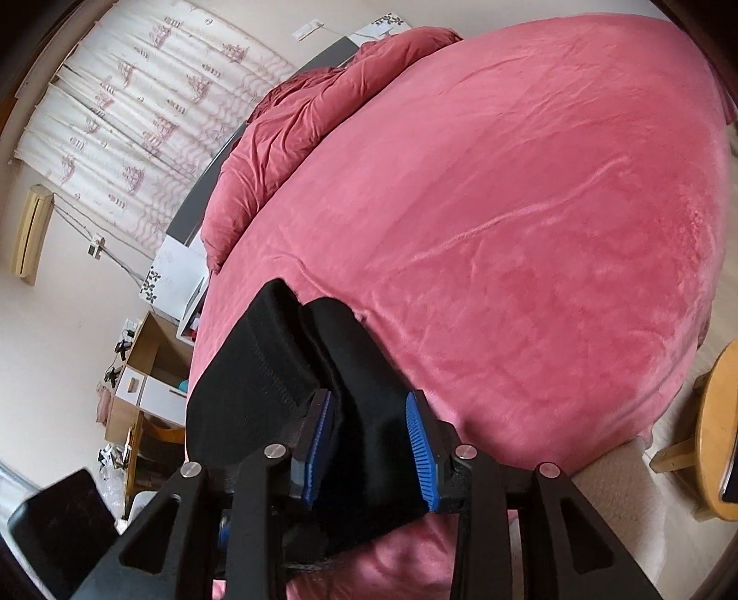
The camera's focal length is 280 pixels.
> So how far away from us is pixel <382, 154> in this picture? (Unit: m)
about 0.444 m
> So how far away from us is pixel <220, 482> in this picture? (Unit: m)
about 0.066 m
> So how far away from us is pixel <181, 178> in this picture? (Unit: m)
about 1.428 m
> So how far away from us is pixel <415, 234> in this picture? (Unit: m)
about 0.276 m
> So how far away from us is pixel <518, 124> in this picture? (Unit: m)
about 0.246 m
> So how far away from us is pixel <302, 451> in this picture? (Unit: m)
about 0.077 m
